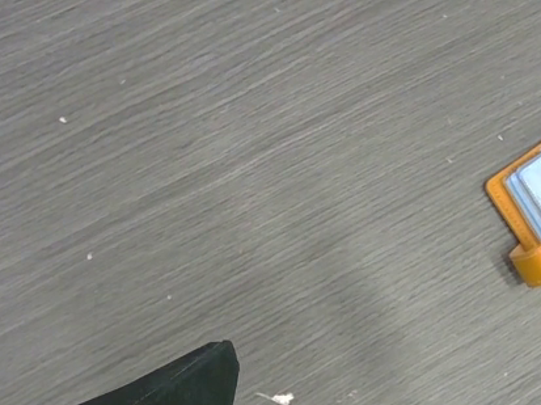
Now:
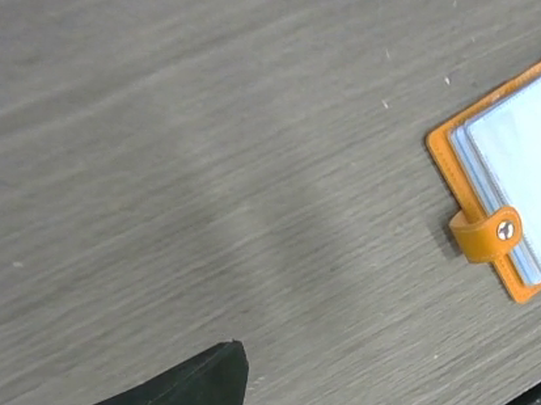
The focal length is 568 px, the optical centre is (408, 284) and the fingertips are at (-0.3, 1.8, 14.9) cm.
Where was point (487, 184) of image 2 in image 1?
out of view
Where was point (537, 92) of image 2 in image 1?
out of view
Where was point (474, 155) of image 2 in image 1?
[527, 195]
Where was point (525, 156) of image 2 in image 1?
out of view
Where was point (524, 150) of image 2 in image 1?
out of view
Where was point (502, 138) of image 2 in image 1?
out of view
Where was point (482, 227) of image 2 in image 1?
[535, 253]
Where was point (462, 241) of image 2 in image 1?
[520, 268]
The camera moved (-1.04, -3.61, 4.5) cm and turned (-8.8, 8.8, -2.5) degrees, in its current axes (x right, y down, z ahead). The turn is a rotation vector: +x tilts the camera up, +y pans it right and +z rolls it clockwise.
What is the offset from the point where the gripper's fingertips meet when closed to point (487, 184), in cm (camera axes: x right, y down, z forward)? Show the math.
Same point in image 1: out of view, so can't triangulate
Estimated depth ≈ 28.5 cm
Right of the camera = (x - centre x) · depth / focal length = (487 - 408) · 28.5 / 568 = 4.0 cm
Down from the camera = (y - centre y) · depth / focal length = (184 - 284) · 28.5 / 568 = -5.0 cm
From the fingertips = (right, down, depth) - fingertips = (4.0, -5.0, 28.5) - (-0.3, 1.8, 14.9) = (4.3, -6.8, 13.6) cm
If I closed now, would that point be between the fingertips? no
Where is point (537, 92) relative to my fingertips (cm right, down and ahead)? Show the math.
Same point in image 1: out of view, so can't triangulate
Estimated depth ≈ 28.2 cm
Right of the camera = (x - centre x) · depth / focal length = (537 - 408) · 28.2 / 568 = 6.4 cm
Down from the camera = (y - centre y) · depth / focal length = (92 - 284) · 28.2 / 568 = -9.5 cm
From the fingertips = (right, down, depth) - fingertips = (6.4, -9.5, 28.2) - (-0.3, 1.8, 14.9) = (6.7, -11.3, 13.3) cm
If I closed now, would that point be between the fingertips? no
